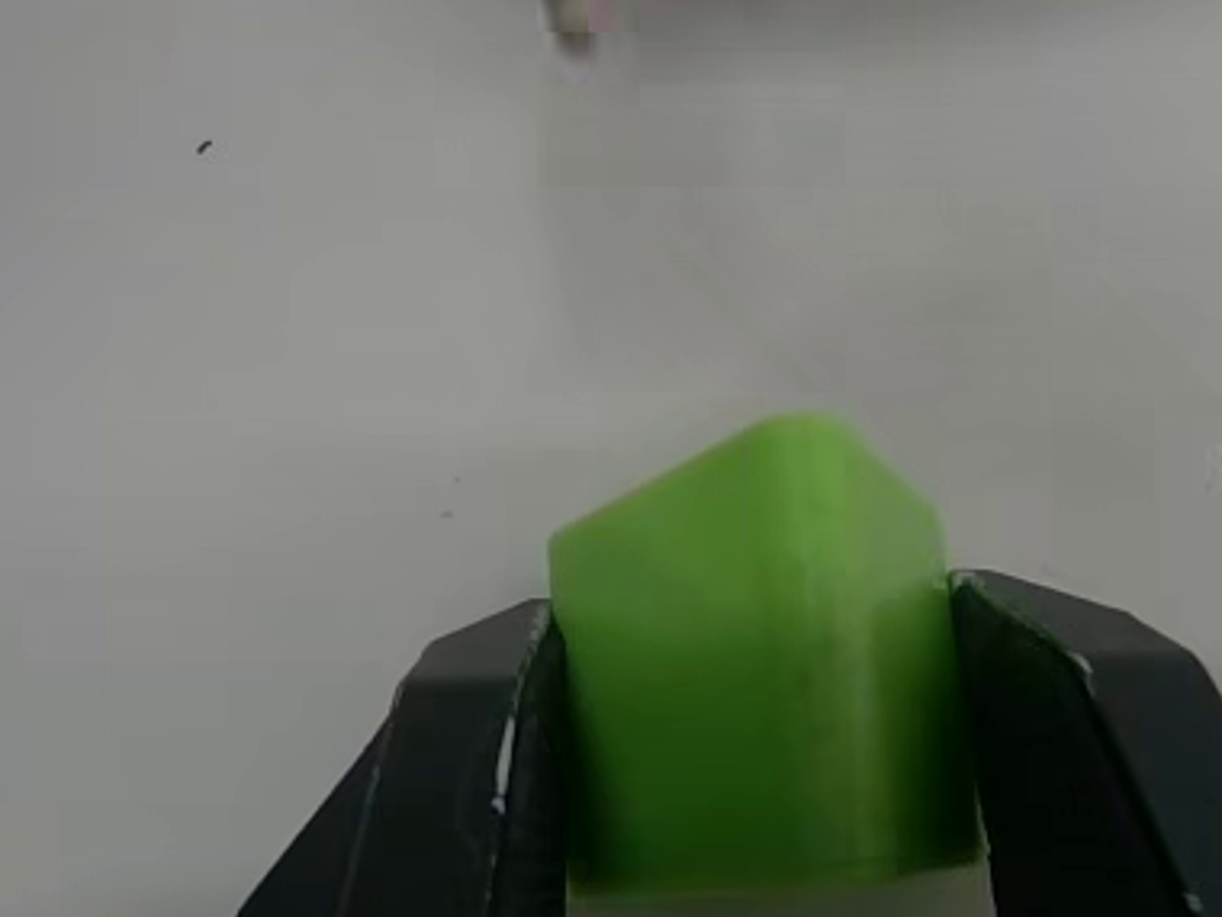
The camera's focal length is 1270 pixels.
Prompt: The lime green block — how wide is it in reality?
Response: 27mm

